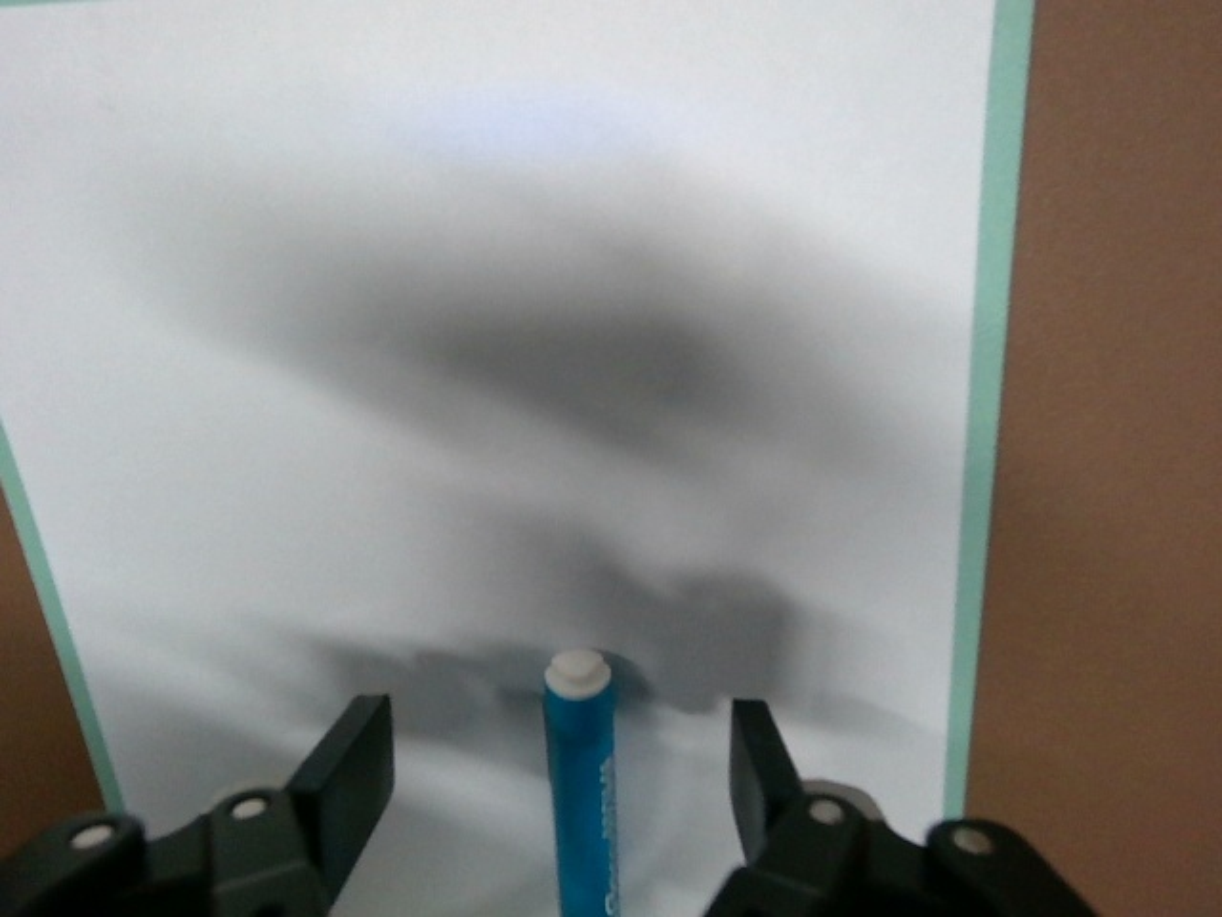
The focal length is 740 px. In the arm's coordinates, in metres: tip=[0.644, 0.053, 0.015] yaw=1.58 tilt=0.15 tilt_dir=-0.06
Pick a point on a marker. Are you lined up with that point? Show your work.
Marker: at (583, 795)
Where the gripper would land: (567, 723)
Gap right in the image: about 0.003 m
Gap up in the image: about -0.021 m
Image right, in the arm's axes = (cos(yaw), sin(yaw)) = (cos(1.58), sin(1.58)) = (-0.009, 1.000)
Image up, in the arm's axes = (-sin(yaw), cos(yaw)) = (-1.000, -0.009)
Move = gap right * image right + gap up * image up = 0.003 * (-0.009, 1.000) + (-0.021) * (-1.000, -0.009) = (0.021, 0.003) m
Target = tip + move = (0.644, 0.053) + (0.021, 0.003) = (0.665, 0.056) m
Length of the move = sqrt(0.021^2 + 0.003^2) = 0.021 m
Lined up (within 0.02 m)? 0.021 >= 0.02, so no
